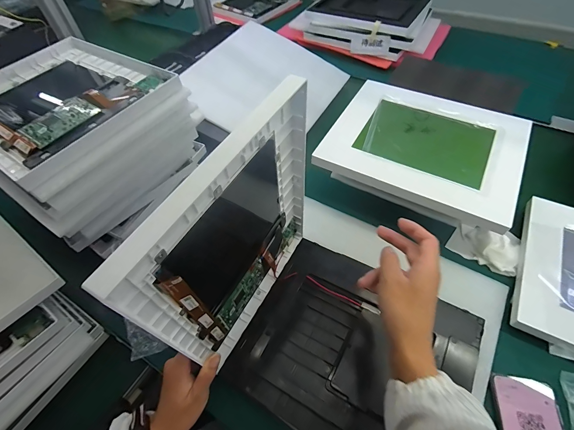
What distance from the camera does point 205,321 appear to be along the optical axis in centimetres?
33.2

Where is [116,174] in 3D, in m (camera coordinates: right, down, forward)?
(-0.246, -0.059, 0.443)

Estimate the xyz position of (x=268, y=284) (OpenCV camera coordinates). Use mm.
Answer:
(-30, 112, 492)

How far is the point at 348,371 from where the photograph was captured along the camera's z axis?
1.330 ft

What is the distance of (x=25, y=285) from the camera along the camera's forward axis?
1.302ft

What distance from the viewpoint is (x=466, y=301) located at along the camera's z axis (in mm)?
455

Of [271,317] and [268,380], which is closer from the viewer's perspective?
[268,380]

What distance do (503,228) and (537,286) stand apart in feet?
0.361

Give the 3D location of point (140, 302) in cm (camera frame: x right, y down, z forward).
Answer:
(-11.1, 6.6, 23.2)

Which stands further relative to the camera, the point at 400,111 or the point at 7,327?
the point at 400,111

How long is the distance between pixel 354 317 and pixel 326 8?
83.6 cm

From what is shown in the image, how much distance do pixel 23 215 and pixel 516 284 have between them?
743 millimetres

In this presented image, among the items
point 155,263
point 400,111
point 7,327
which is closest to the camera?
point 155,263

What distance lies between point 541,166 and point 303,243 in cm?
64.5

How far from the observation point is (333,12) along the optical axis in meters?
0.834

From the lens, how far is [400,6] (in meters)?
0.900

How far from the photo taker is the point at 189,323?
31.9cm

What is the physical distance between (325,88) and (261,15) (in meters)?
0.535

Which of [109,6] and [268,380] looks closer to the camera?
[268,380]

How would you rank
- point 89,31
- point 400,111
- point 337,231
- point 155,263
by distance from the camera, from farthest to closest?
point 89,31
point 337,231
point 400,111
point 155,263

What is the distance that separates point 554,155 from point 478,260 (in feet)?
1.430

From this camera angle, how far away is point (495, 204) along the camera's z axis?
0.430 metres

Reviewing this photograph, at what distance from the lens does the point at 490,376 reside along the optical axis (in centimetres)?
40.2
